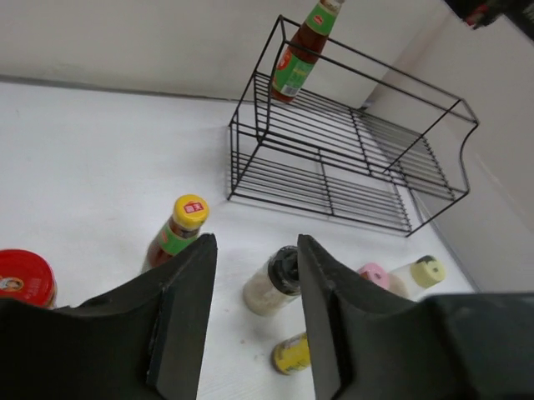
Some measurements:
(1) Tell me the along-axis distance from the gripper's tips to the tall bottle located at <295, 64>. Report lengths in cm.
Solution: I'd say 40.4 cm.
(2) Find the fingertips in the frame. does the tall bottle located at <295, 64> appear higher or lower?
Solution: The tall bottle located at <295, 64> is higher in the frame.
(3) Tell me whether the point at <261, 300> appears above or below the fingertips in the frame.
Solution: In the frame, the point at <261, 300> is below the fingertips.
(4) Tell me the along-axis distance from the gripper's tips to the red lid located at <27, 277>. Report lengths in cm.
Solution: I'd say 3.8 cm.
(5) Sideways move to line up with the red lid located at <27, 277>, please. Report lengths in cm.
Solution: For the red lid located at <27, 277>: 19.1 cm left.
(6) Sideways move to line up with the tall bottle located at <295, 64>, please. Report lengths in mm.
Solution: 48 mm right or so.
